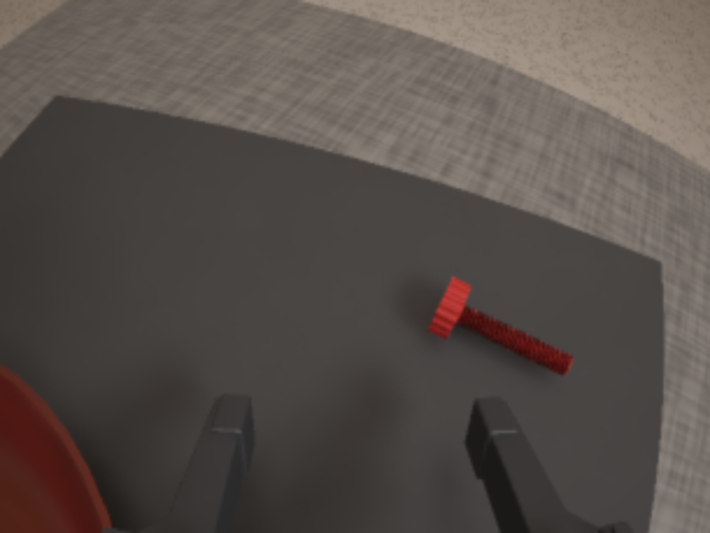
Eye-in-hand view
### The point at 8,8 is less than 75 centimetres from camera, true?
no

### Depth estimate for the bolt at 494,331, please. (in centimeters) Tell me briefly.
Measured from the camera, the bolt at 494,331 is 17.6 centimetres away.

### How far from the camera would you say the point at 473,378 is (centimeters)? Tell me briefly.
The estimated depth of the point at 473,378 from the camera is 18.1 centimetres.

